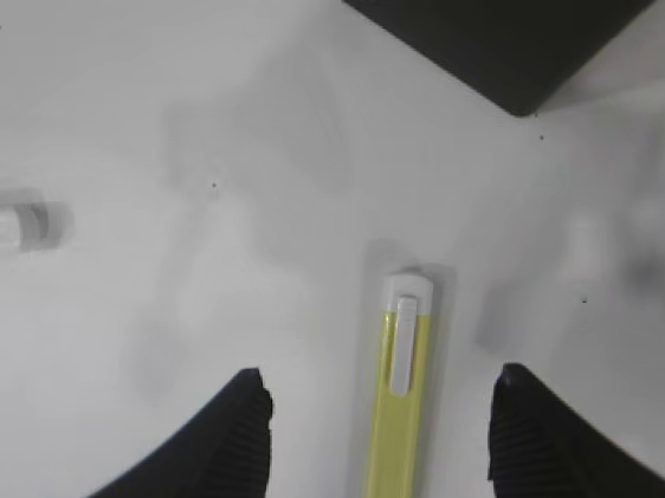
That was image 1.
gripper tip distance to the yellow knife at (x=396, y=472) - 7.3 centimetres
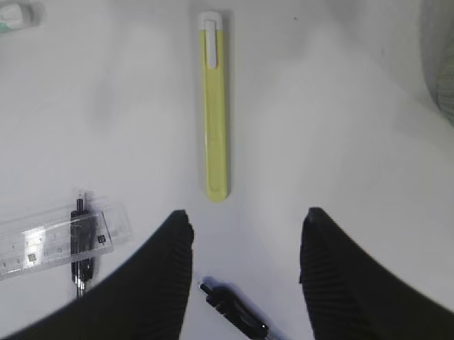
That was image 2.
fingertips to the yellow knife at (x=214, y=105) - 14.1 centimetres
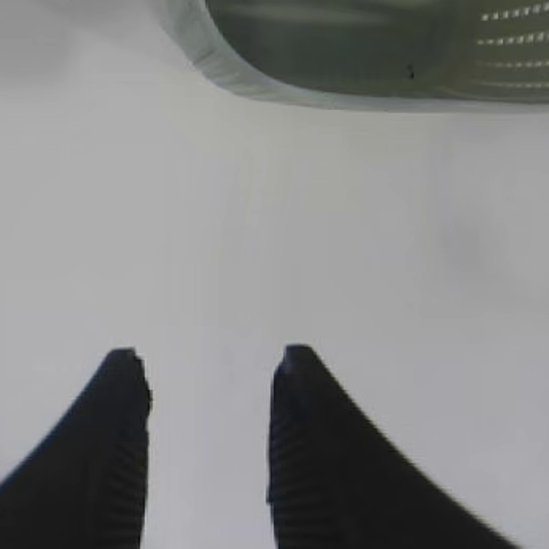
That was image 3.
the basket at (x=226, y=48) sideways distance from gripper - 0.8 centimetres right
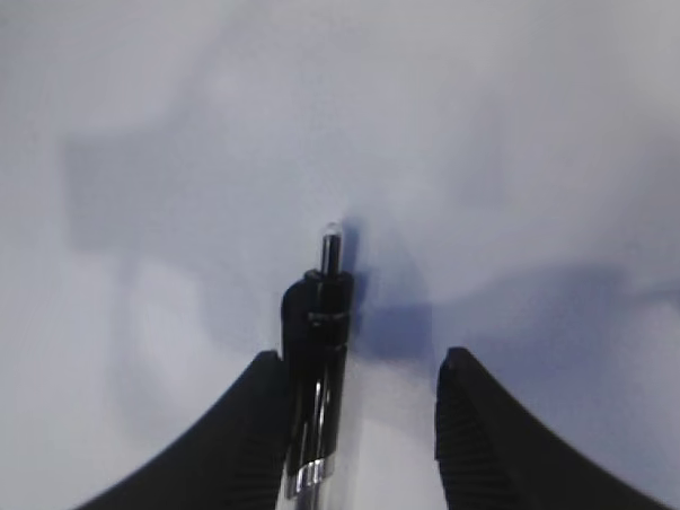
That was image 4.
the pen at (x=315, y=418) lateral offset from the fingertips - 1.0 centimetres left
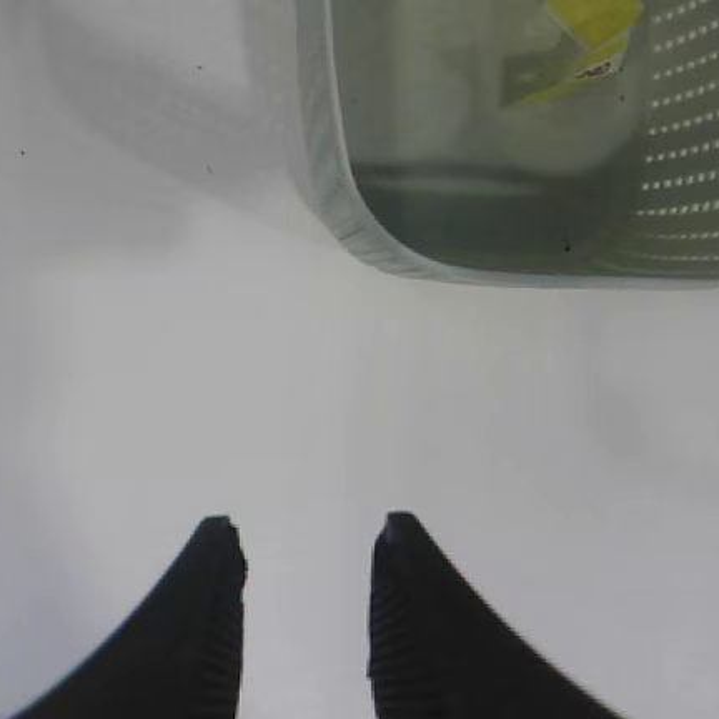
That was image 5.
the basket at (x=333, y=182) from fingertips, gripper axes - 1.1 centimetres right, 2.6 centimetres up, 13.1 centimetres forward
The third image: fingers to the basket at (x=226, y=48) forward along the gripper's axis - 11.0 centimetres
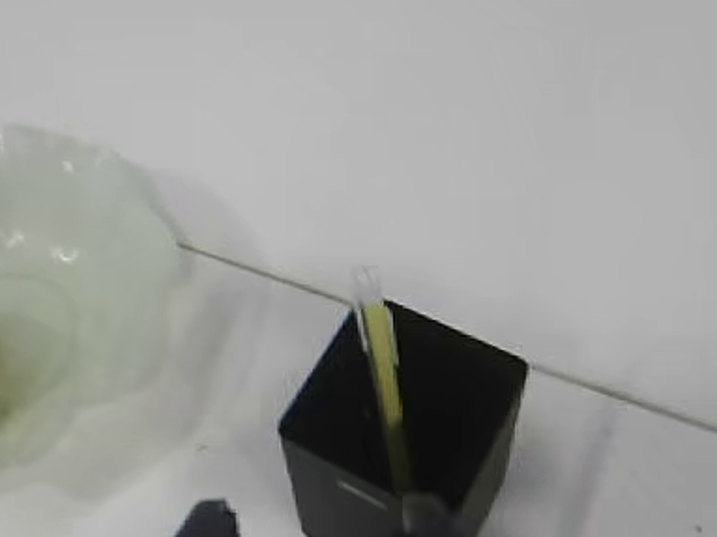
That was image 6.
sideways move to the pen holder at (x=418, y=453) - 5.6 centimetres right
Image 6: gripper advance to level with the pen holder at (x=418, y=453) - 26.7 centimetres
